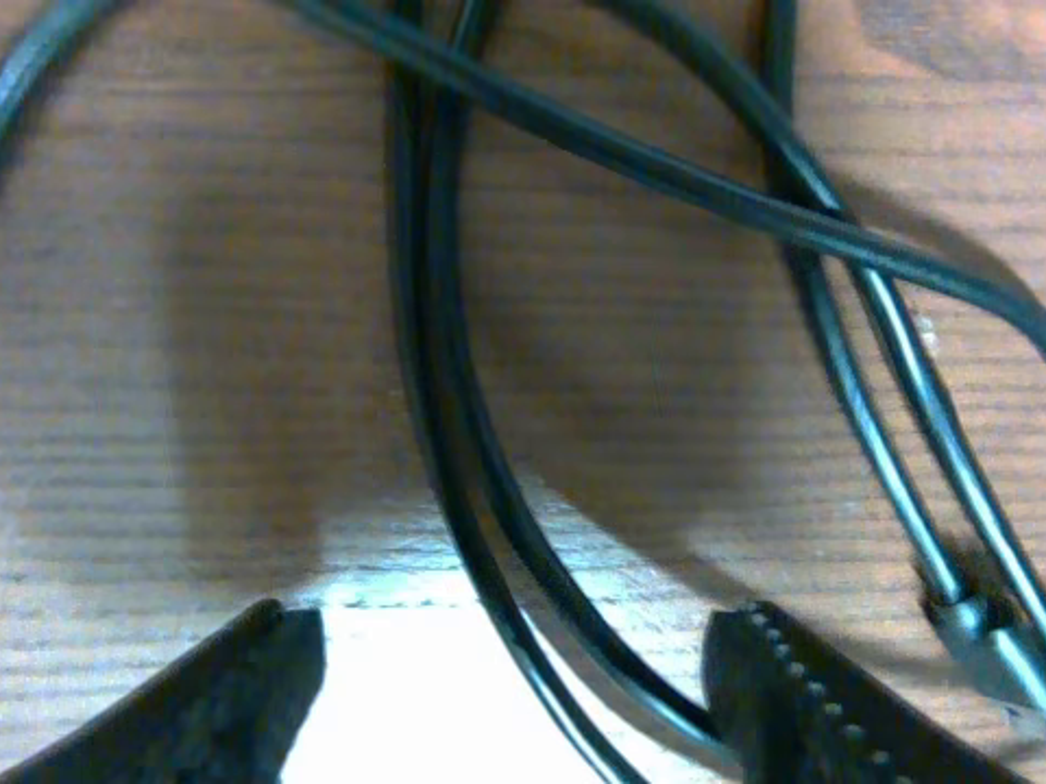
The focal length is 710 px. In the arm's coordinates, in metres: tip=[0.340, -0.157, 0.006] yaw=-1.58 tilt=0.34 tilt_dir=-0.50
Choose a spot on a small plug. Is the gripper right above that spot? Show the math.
Small plug: pixel (994, 645)
Going straight down, the gripper lands at: (497, 597)
Gap right in the picture: about 0.086 m
Gap up in the picture: about -0.013 m
Picture right, in the arm's axes = (cos(yaw), sin(yaw)) = (cos(-1.58), sin(-1.58)) = (-0.009, -1.000)
Picture up, in the arm's axes = (-sin(yaw), cos(yaw)) = (1.000, -0.009)
Move = gap right * picture right + gap up * picture up = 0.086 * (-0.009, -1.000) + (-0.013) * (1.000, -0.009) = (-0.014, -0.086) m
Goal = tip + move = (0.340, -0.157) + (-0.014, -0.086) = (0.326, -0.243) m
Length of the move = sqrt((-0.014)^2 + (-0.086)^2) = 0.087 m
Lined up (within 0.02 m)? 0.087 >= 0.02, so no
